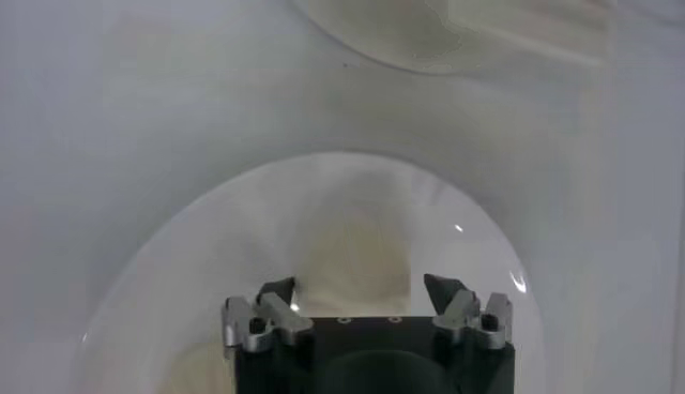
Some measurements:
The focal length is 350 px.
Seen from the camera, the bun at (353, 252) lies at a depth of 24 centimetres.
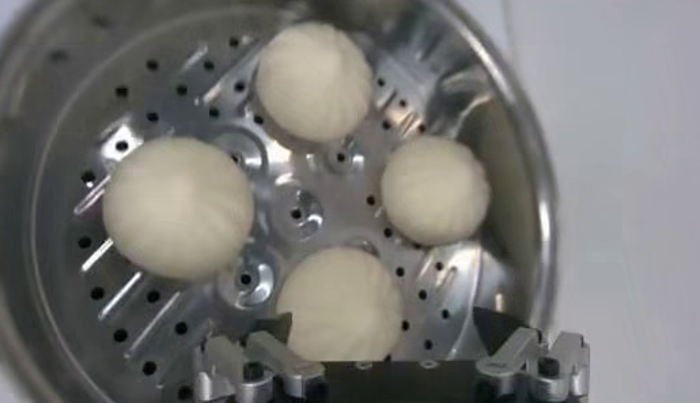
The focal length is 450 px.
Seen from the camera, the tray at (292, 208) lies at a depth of 29 centimetres.
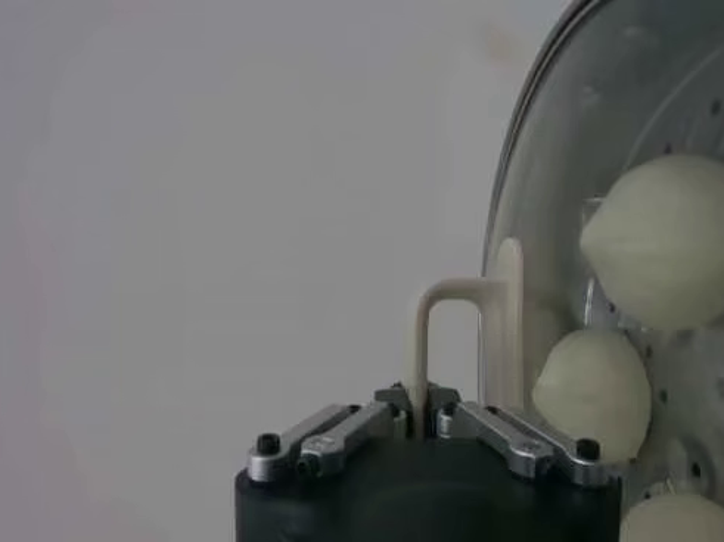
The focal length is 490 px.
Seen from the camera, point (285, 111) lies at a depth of 52 centimetres.
